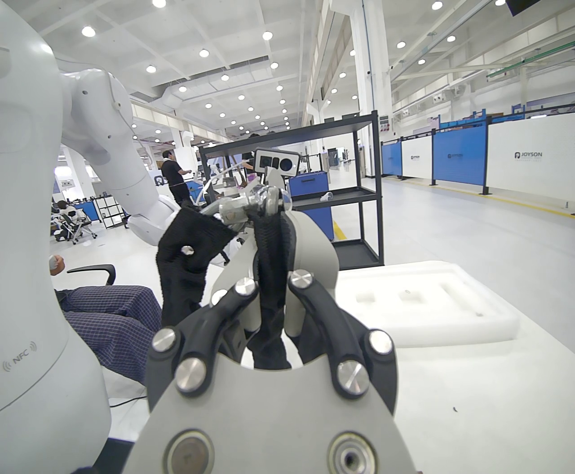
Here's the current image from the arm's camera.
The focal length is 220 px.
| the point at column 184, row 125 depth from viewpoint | 620.6 centimeters |
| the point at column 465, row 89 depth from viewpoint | 428.4 centimeters |
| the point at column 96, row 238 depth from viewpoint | 431.9 centimeters |
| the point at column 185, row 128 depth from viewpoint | 618.7 centimeters |
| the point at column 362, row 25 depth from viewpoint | 320.5 centimeters |
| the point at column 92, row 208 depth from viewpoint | 486.5 centimeters |
